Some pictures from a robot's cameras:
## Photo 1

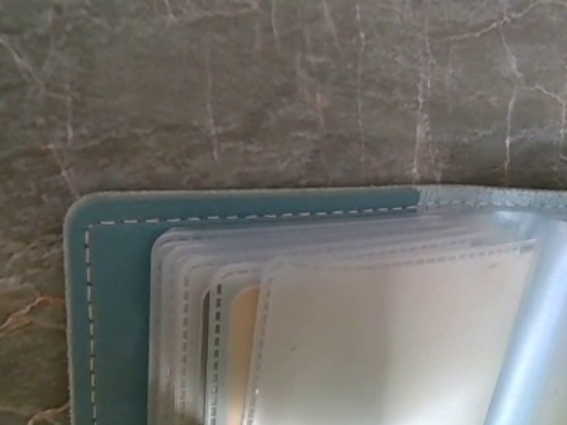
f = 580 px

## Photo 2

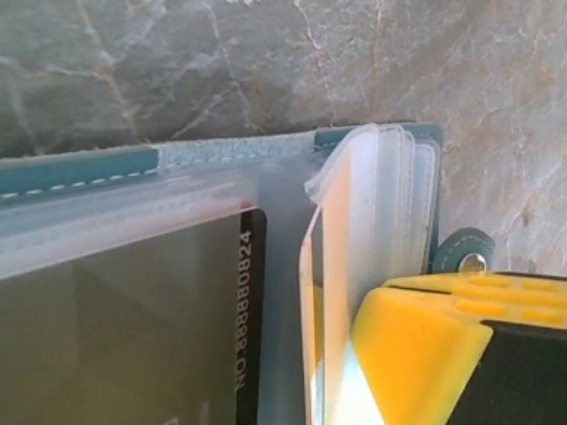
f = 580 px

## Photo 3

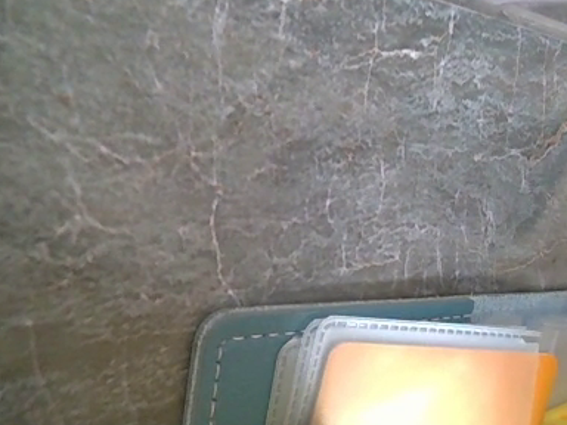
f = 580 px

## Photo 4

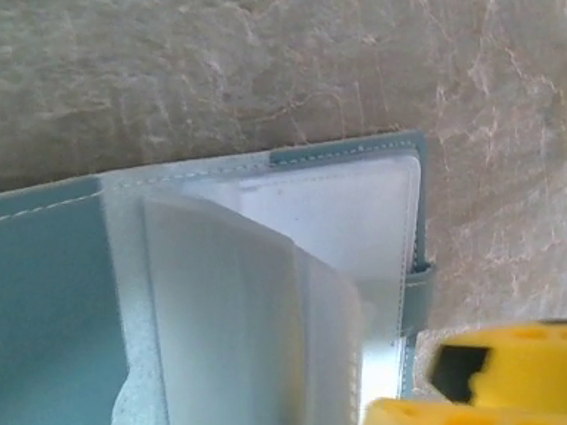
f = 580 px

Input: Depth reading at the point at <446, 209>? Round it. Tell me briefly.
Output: 8 in.
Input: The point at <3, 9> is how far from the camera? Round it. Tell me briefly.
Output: Around 4 in.
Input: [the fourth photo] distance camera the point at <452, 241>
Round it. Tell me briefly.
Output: About 8 in from the camera.
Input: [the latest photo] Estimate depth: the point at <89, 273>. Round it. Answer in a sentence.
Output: The point at <89, 273> sits about 4 in away.
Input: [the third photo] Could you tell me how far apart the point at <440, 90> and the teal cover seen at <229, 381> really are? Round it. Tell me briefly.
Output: About 2 in, straight-line.
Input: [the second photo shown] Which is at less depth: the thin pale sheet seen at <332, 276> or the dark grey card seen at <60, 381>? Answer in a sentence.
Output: The nearer one is the dark grey card.
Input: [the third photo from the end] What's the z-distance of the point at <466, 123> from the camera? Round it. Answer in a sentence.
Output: The depth is 7 in.
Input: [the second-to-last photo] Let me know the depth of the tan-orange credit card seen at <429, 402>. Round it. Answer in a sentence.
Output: The tan-orange credit card seen at <429, 402> sits about 4 in away.
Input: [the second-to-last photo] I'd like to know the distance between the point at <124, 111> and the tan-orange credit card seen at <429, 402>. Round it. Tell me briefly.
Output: ~3 in
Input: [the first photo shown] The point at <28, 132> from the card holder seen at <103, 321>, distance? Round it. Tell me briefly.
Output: 1 in
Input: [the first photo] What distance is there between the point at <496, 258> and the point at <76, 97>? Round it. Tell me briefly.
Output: Straight line: 3 in.
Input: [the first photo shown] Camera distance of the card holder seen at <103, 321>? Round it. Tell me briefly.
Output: Looks like 3 in.
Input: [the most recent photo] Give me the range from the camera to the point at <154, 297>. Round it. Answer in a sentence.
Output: The depth is 5 in.
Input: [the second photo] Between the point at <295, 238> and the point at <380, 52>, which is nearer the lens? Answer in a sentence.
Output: The point at <295, 238> is nearer the lens.
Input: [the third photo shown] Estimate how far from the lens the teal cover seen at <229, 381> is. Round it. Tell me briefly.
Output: Somewhere near 3 in.
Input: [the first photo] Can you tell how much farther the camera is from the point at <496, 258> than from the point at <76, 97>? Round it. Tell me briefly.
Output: Estimated 1 in.
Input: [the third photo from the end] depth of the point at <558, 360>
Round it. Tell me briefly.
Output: Looks like 4 in.
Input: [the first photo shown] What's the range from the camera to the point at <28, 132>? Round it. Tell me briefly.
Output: 3 in or so.
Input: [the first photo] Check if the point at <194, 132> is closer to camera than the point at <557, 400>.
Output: yes
